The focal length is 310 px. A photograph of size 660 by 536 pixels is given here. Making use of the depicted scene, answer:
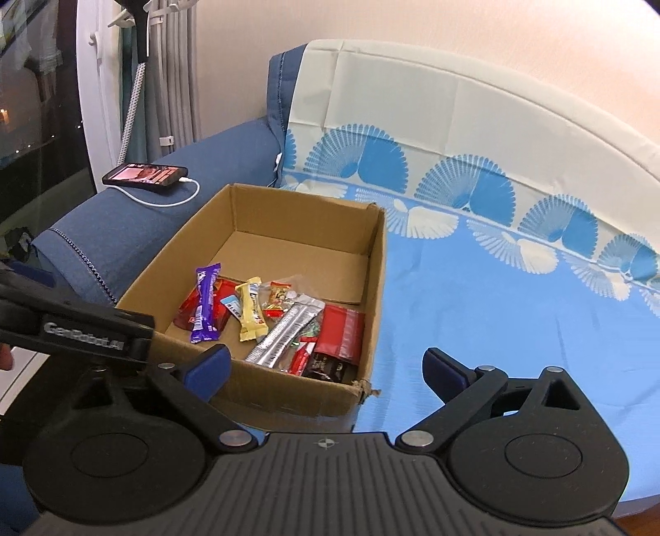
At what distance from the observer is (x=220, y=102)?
3.267ft

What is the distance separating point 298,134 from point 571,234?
81.8 centimetres

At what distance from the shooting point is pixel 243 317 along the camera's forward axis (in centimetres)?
37.3

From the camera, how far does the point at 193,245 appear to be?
0.447 metres

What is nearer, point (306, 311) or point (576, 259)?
point (306, 311)

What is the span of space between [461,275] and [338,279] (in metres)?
0.267

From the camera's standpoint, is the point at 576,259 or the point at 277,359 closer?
the point at 277,359

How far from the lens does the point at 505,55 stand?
0.610 m

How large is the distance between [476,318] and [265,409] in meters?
0.395

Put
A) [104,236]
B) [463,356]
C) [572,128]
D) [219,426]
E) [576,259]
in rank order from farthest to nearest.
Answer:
[576,259] → [572,128] → [463,356] → [104,236] → [219,426]

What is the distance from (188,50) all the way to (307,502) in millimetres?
1279

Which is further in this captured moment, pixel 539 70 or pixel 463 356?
pixel 539 70

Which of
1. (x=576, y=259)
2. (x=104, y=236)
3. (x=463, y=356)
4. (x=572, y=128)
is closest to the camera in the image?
(x=104, y=236)

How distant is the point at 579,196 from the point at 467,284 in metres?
0.478

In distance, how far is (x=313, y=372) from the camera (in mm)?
350

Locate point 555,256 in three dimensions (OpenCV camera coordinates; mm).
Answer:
(614, -53, 669)

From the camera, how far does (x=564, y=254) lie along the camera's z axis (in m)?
0.682

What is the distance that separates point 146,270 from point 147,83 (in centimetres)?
74.3

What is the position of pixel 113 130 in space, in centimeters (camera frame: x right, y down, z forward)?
(-83.0, -56.5, 87.8)

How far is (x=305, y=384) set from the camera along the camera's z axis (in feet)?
0.849

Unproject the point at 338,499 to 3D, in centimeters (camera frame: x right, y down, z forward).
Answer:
(0.2, 3.7, 4.1)

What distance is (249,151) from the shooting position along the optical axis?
67.3 centimetres

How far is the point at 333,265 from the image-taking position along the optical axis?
543 mm
